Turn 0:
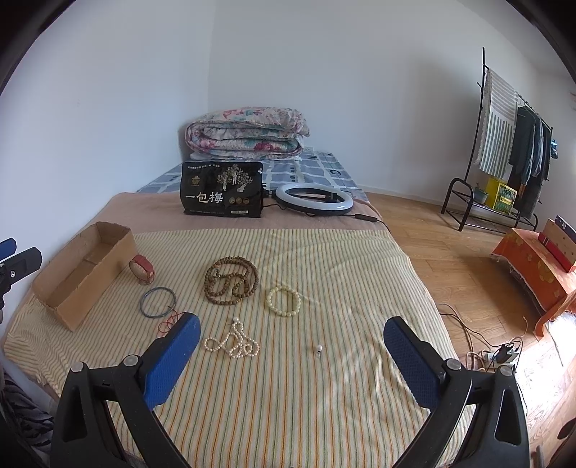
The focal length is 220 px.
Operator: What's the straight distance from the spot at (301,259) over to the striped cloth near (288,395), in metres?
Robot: 0.276
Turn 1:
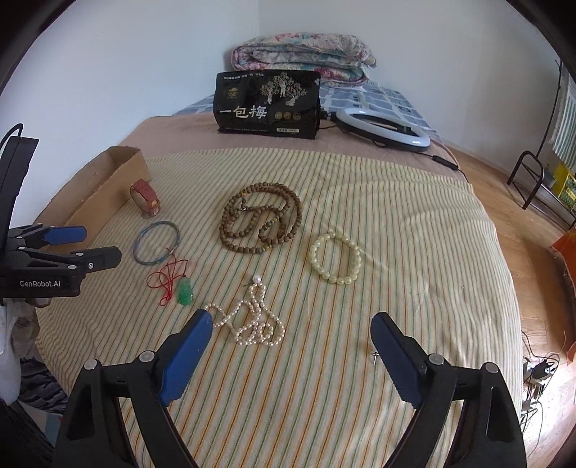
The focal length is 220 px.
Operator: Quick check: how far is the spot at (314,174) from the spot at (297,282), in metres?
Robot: 0.189
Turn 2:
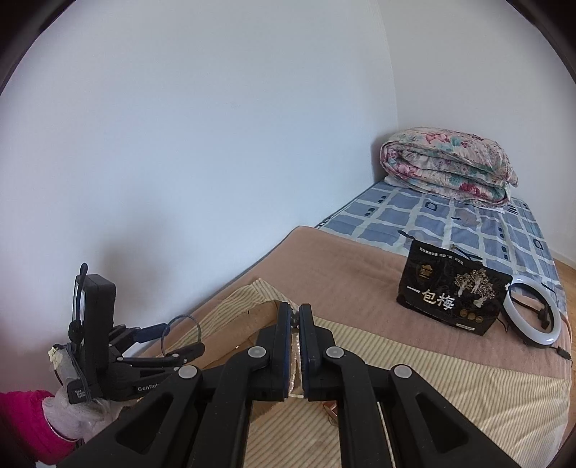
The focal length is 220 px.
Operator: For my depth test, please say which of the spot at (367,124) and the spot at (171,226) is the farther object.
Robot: spot at (367,124)
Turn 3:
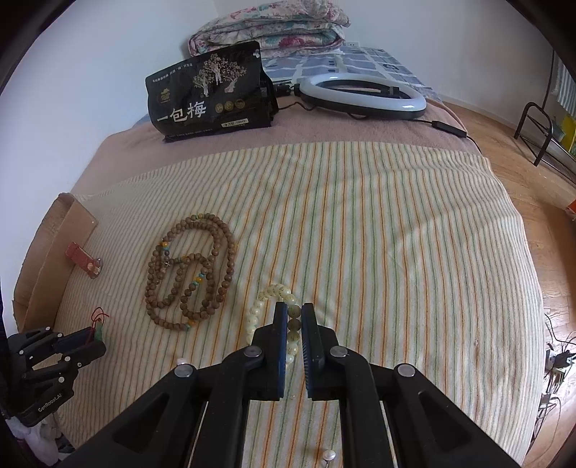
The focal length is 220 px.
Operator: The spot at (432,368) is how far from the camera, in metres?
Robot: 0.124
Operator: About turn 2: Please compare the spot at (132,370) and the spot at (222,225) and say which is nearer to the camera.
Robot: spot at (132,370)
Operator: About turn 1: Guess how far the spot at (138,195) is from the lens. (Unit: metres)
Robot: 0.251
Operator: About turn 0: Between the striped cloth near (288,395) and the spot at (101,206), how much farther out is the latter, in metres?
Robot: 0.365
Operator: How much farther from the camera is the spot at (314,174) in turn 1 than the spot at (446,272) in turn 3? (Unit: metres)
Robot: 0.171
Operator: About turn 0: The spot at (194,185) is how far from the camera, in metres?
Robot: 0.560
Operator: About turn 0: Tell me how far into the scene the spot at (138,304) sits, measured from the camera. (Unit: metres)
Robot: 0.317
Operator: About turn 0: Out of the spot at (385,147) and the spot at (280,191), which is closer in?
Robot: spot at (280,191)
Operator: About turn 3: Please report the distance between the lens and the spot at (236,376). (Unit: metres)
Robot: 0.065
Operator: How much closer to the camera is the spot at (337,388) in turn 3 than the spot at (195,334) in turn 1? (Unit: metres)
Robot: 0.020
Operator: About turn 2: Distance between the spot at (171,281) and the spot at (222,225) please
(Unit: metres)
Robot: 0.186
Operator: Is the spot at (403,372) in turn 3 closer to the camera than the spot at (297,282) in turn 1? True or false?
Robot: true
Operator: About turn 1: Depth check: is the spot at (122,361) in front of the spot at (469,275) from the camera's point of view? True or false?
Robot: true
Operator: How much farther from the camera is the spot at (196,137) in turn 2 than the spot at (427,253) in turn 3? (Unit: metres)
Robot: 0.230
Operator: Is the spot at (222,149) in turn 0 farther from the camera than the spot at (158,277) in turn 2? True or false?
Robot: true
